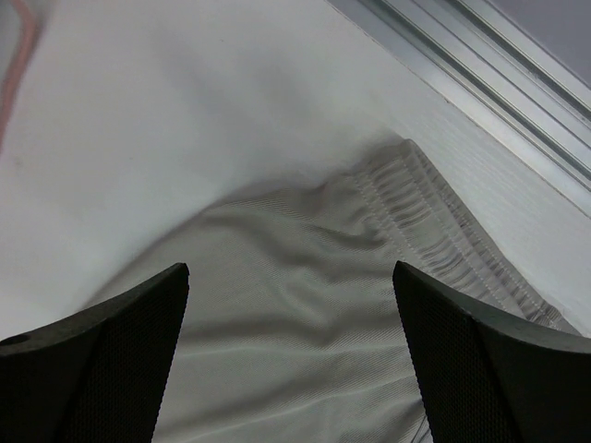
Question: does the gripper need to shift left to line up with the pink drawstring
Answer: Yes

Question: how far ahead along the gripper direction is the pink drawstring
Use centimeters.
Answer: 12.3 centimeters

